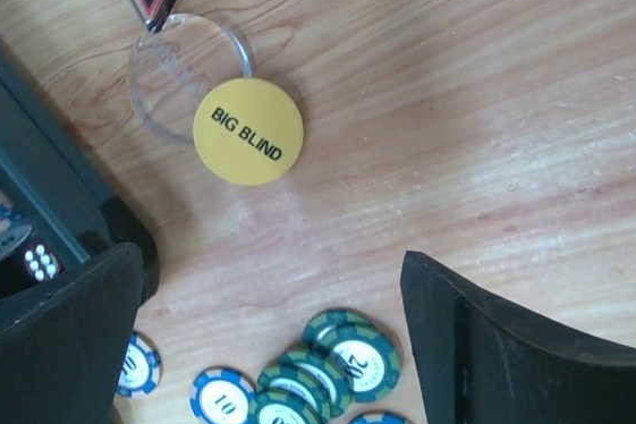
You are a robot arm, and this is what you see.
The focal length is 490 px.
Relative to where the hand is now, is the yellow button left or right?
Left.

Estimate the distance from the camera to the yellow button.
~0.208 meters.

